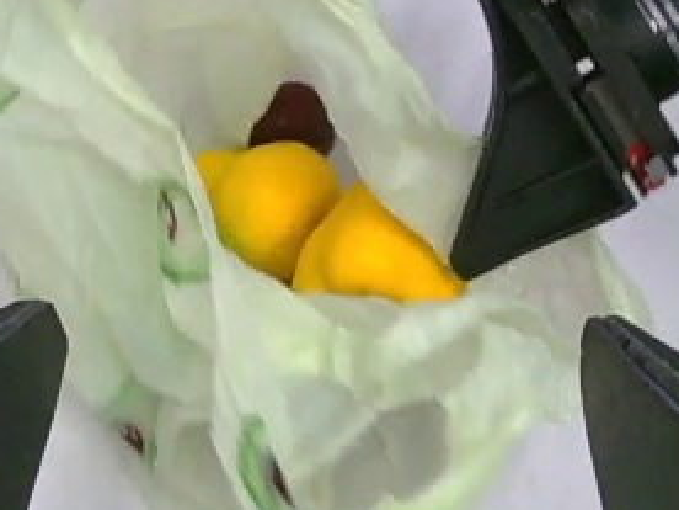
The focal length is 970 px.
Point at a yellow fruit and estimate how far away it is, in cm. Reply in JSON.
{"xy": [274, 190], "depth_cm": 41.5}
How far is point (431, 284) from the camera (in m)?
0.389
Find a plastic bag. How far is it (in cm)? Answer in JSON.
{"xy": [291, 449], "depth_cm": 33.7}
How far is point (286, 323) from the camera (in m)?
0.343
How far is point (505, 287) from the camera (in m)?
0.408
